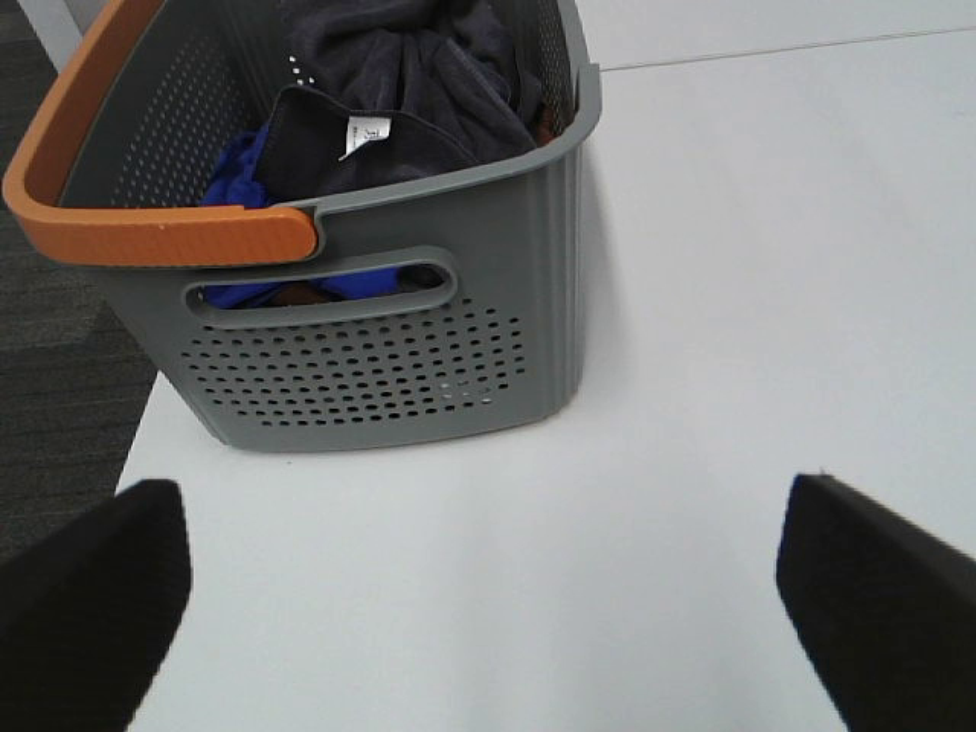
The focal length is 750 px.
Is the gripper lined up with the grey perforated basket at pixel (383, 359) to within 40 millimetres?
nope
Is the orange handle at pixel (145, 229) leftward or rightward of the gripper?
left
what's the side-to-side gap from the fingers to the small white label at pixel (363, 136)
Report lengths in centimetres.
left 6.7 centimetres
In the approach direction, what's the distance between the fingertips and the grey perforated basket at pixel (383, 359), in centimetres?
24.2 centimetres
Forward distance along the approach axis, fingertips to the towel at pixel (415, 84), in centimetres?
44.4 centimetres
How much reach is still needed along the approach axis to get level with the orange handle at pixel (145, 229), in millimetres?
188 millimetres
